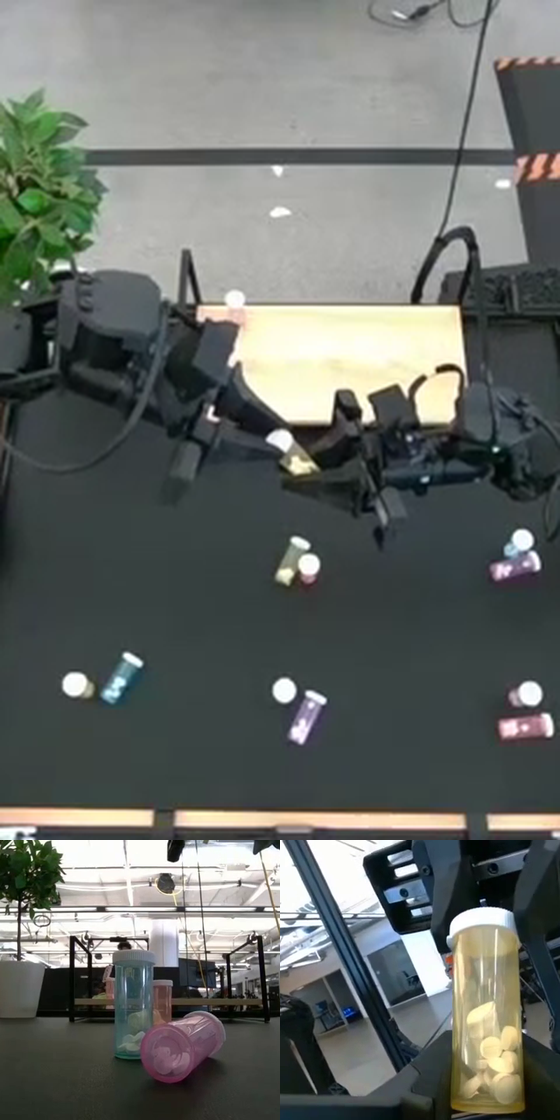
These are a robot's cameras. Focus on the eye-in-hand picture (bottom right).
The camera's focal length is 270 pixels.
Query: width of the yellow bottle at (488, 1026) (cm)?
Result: 2.4 cm
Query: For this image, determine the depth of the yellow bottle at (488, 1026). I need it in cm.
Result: 8.9 cm
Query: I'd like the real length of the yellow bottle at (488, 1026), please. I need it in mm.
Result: 73 mm
